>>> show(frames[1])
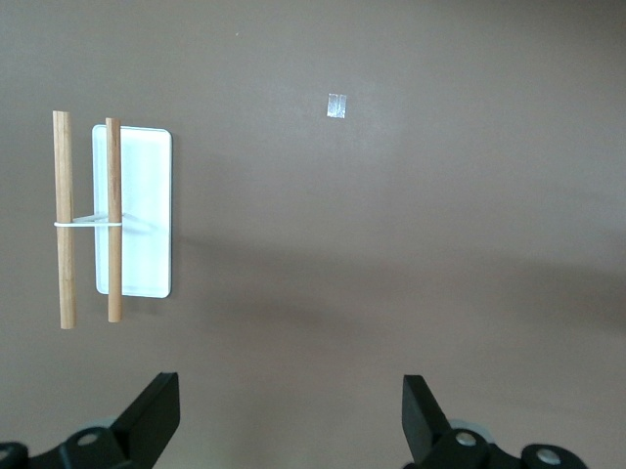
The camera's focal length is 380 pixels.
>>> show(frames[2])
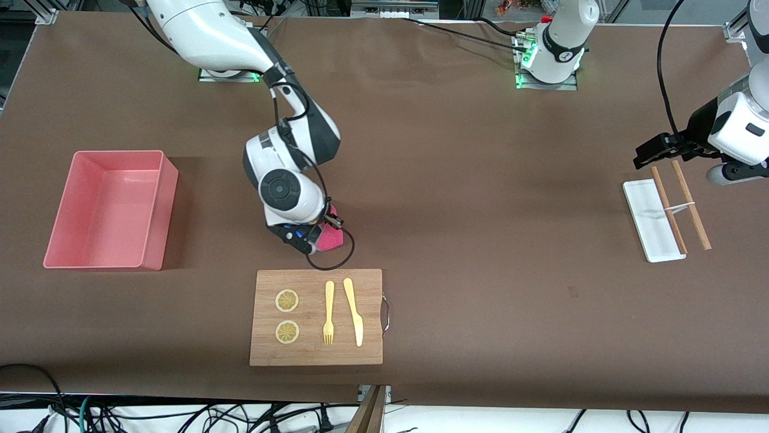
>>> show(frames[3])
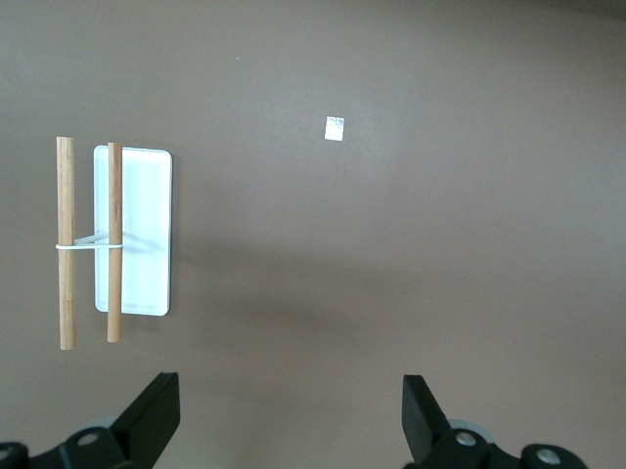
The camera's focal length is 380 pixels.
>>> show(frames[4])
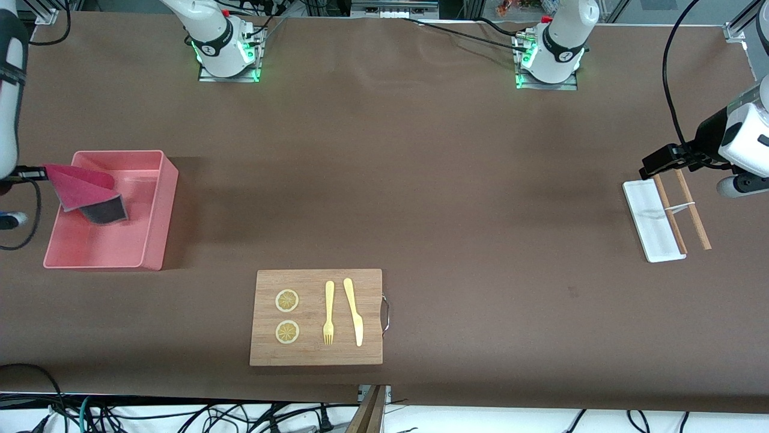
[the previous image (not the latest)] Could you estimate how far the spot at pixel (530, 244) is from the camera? 559 mm
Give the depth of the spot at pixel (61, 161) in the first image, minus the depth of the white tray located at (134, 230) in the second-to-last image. -145 mm
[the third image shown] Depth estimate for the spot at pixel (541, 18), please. 510 mm
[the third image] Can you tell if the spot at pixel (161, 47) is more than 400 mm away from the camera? yes
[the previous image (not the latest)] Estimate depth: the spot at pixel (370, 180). 542 mm
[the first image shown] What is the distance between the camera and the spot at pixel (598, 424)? 605 mm
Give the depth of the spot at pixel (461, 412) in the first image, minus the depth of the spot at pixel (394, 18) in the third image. 92 mm
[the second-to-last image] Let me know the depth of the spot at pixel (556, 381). 594 mm
